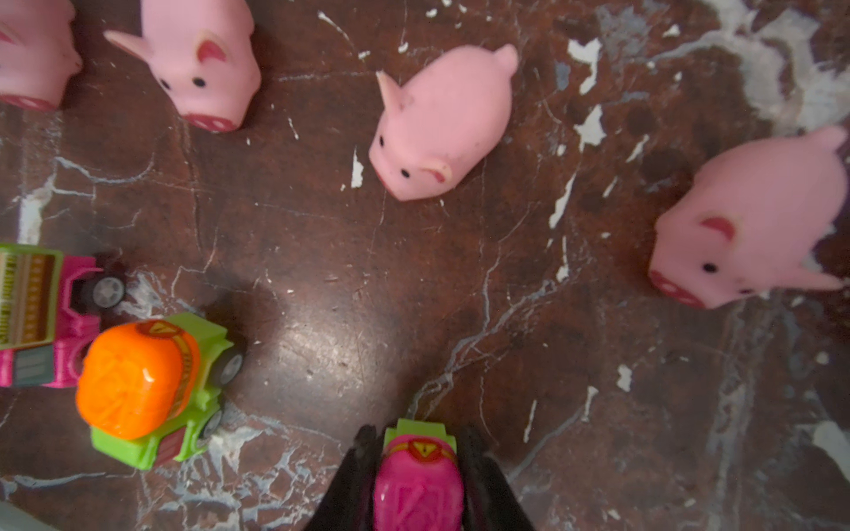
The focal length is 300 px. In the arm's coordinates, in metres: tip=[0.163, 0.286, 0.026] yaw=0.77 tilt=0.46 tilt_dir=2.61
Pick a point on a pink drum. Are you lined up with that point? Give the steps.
Pink drum: pixel (416, 482)
Where the gripper would land: (410, 438)
Gap right in the image: about 0.004 m
Gap up in the image: about 0.001 m
Image right, in the arm's axes = (cos(yaw), sin(yaw)) = (cos(0.77), sin(0.77)) = (0.718, 0.696)
Image up, in the arm's axes = (-sin(yaw), cos(yaw)) = (-0.696, 0.718)
Move = gap right * image right + gap up * image up = 0.004 * (0.718, 0.696) + 0.001 * (-0.696, 0.718) = (0.002, 0.004) m
Goal = tip + move = (0.163, 0.286) + (0.002, 0.004) = (0.165, 0.290) m
Length of the move = sqrt(0.002^2 + 0.004^2) = 0.004 m
Lined up (within 0.02 m)? 0.004 < 0.02, so yes
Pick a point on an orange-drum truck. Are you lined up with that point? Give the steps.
Orange-drum truck: pixel (147, 390)
Where the gripper would land: (410, 438)
Gap right in the image: about -0.072 m
Gap up in the image: about 0.019 m
Image right, in the arm's axes = (cos(yaw), sin(yaw)) = (cos(0.77), sin(0.77)) = (0.718, 0.696)
Image up, in the arm's axes = (-sin(yaw), cos(yaw)) = (-0.696, 0.718)
Move = gap right * image right + gap up * image up = -0.072 * (0.718, 0.696) + 0.019 * (-0.696, 0.718) = (-0.065, -0.036) m
Goal = tip + move = (0.163, 0.286) + (-0.065, -0.036) = (0.098, 0.250) m
Length of the move = sqrt((-0.065)^2 + (-0.036)^2) = 0.074 m
Lined up (within 0.02 m)? 0.074 >= 0.02, so no
